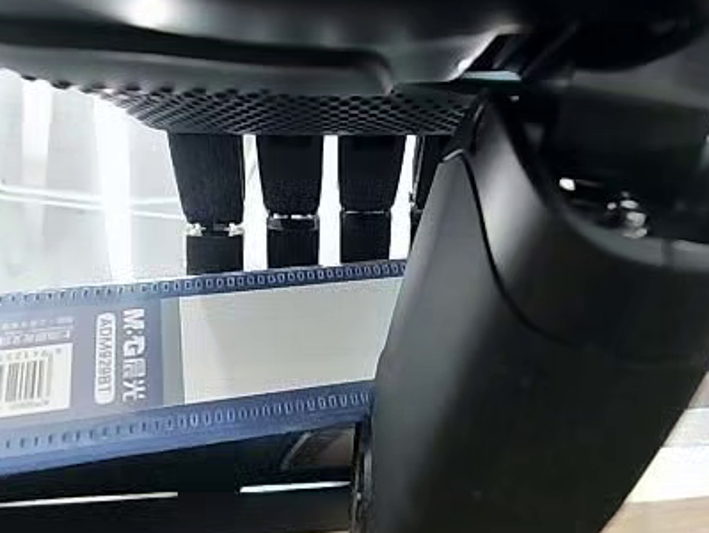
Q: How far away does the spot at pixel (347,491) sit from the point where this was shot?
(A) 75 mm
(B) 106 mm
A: B
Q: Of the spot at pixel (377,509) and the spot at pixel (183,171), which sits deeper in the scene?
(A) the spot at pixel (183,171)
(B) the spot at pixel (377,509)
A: A
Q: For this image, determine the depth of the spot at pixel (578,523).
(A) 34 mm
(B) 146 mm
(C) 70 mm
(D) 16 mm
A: C
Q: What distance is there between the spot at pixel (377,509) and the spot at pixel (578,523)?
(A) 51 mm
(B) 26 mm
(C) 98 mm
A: B
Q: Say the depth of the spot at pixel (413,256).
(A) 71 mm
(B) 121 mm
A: A
